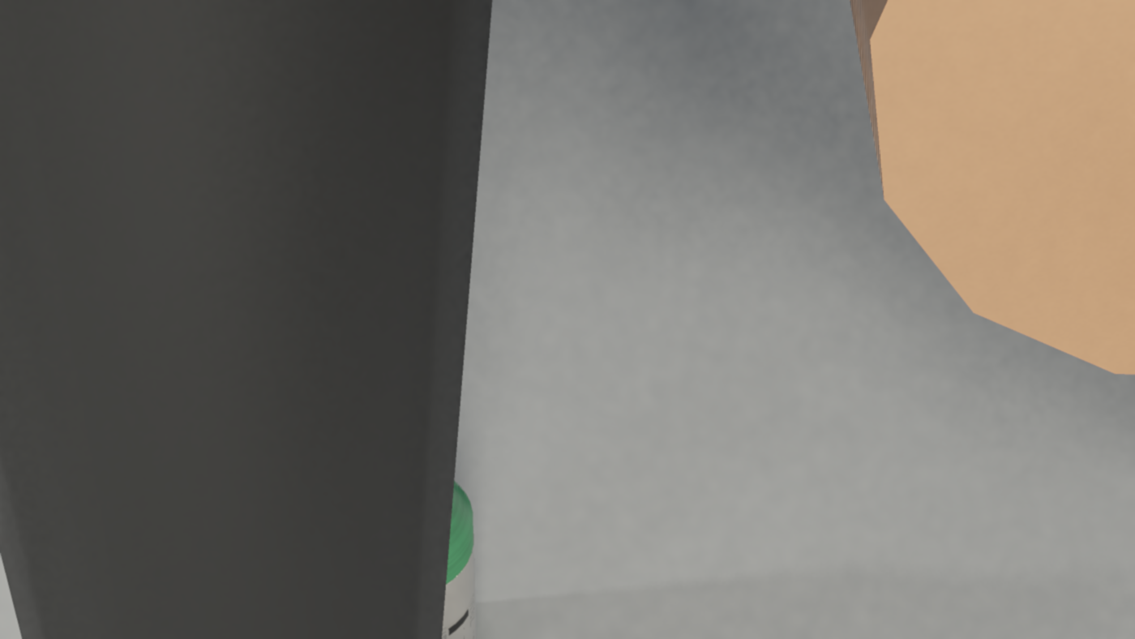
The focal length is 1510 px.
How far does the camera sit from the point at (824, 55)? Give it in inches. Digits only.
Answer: 36.9
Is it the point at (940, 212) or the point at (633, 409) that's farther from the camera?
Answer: point at (633, 409)
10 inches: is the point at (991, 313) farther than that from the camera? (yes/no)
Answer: No.
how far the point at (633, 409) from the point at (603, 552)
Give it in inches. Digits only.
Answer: 3.4
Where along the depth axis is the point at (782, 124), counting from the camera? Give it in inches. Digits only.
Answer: 34.8
